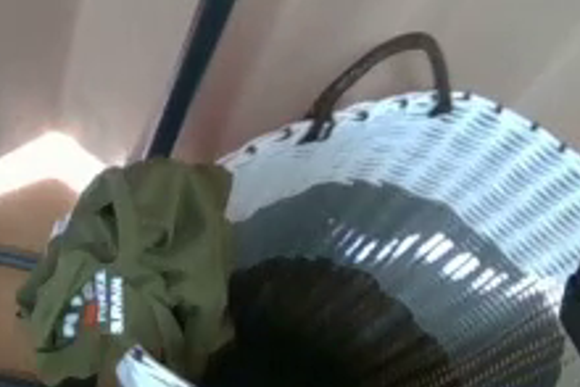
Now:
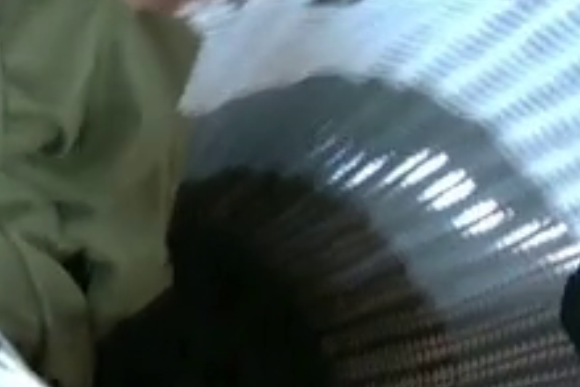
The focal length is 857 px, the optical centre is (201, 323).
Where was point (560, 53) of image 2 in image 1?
[473, 150]
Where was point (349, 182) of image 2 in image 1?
[358, 257]
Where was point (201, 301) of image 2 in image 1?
[262, 368]
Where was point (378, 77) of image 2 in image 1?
[361, 179]
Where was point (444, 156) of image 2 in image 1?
[420, 229]
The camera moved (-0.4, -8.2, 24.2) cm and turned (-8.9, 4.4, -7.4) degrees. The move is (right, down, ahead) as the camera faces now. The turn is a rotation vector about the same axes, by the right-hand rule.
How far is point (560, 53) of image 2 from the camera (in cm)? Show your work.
Same point in image 1: (473, 150)
Lens distortion: small
With the camera's turn undone = (473, 150) rotated by (8.9, -4.4, 7.4) degrees = (441, 46)
Shift in x = 441 - 560 = -119 px
Pixels from centre = 441 - 201 = 240 px
Depth = (focal length * move right - pixels from centre * move ahead) / shift = (857 * (-0.4) - 240 * 24.2) / (-119) = (-342.8 - 5808) / (-119) = -6150.8 / (-119) = 51.7 cm
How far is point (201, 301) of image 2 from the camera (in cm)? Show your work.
Same point in image 1: (262, 368)
Lens distortion: small
With the camera's turn undone = (262, 368) rotated by (8.9, -4.4, 7.4) degrees = (199, 238)
Shift in y = 238 - 301 = -63 px
Pixels from centre = 238 - 323 = -85 px
Depth = (focal length * move down - pixels from centre * move ahead) / shift = (857 * (-8.2) - (-85) * 24.2) / (-63) = (-7027.4 - (-2057)) / (-63) = -4970.4 / (-63) = 78.9 cm
